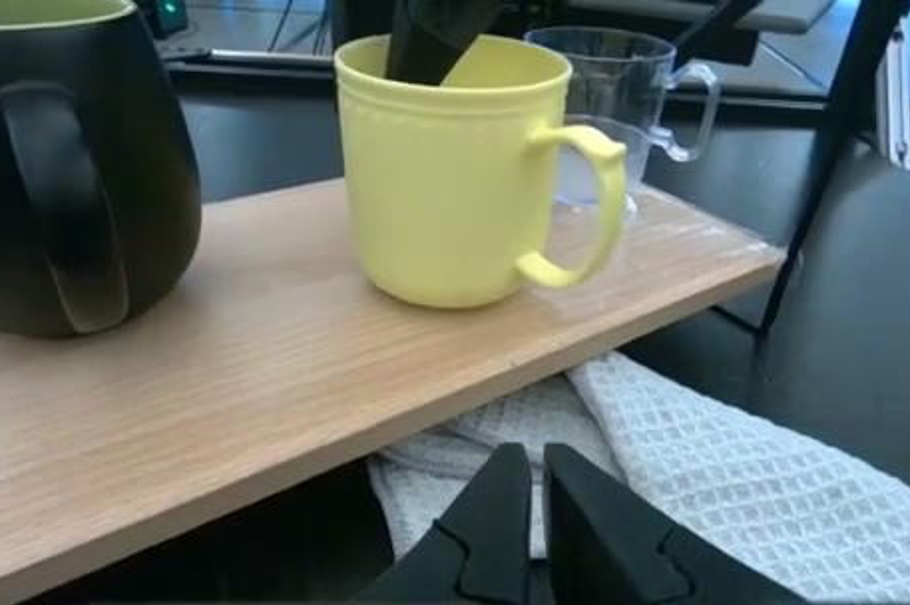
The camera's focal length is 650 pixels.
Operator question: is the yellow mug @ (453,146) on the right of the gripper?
no

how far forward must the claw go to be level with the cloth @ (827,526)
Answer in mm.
~91 millimeters

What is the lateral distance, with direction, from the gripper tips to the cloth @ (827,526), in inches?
right 4.3 inches

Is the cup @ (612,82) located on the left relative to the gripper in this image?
no

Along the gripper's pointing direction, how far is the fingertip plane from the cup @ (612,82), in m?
~0.225 meters

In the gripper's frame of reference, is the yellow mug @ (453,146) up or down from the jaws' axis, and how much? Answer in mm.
up 51 millimeters

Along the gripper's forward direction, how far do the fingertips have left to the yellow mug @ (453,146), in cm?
~13.8 centimeters

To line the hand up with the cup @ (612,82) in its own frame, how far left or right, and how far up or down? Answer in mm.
right 51 millimeters, then up 77 millimeters

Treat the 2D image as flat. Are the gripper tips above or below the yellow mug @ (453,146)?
below

